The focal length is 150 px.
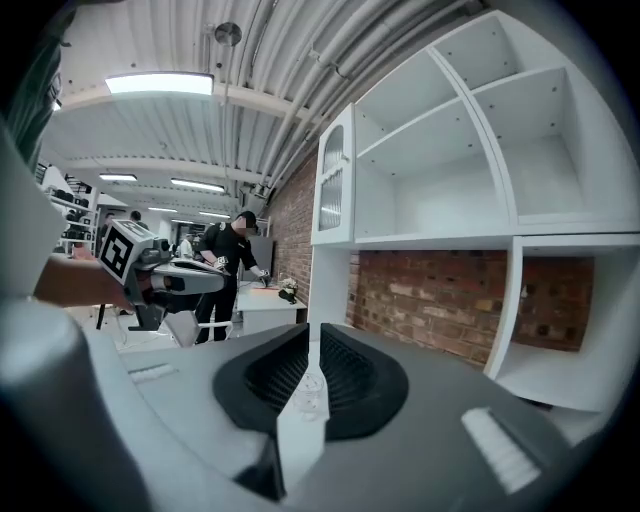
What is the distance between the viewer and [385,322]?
689mm

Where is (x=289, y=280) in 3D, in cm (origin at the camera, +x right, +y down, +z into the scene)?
(-33.2, 37.0, 180.9)

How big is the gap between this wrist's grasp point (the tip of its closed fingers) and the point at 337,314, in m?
0.80

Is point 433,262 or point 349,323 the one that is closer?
point 433,262

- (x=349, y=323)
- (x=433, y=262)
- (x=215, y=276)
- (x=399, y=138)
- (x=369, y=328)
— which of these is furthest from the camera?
(x=349, y=323)

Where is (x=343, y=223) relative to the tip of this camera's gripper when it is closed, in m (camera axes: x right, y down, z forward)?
(0.103, -0.149, 0.434)

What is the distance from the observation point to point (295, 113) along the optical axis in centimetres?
121.7

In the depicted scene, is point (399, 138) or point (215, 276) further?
point (399, 138)

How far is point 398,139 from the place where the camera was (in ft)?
1.31

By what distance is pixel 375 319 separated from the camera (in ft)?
2.44

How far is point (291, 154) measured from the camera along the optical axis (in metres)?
1.96

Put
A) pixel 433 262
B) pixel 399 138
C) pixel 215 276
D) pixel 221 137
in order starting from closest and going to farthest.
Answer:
1. pixel 215 276
2. pixel 399 138
3. pixel 433 262
4. pixel 221 137

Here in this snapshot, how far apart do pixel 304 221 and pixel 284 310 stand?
39.42 inches

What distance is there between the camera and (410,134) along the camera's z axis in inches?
14.34

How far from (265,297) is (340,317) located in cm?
101.2

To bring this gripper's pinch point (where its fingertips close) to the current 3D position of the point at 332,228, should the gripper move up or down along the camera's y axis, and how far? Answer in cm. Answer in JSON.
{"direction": "up", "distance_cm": 14.2}

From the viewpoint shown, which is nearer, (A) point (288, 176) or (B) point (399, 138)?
(B) point (399, 138)

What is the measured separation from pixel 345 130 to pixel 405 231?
515mm

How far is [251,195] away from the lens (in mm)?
3605

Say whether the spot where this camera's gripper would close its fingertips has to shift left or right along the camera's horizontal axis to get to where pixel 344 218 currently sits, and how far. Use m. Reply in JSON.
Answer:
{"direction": "right", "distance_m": 0.106}

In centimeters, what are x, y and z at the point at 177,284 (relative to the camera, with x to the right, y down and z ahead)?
(-18.8, 4.7, 16.0)

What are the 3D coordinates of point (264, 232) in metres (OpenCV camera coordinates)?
(-1.285, -0.433, 3.611)

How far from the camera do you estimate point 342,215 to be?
1.798ft

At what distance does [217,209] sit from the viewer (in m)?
4.27

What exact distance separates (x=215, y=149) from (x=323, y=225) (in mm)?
2982

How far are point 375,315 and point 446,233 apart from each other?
2.036ft

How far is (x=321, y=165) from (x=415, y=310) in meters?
0.85
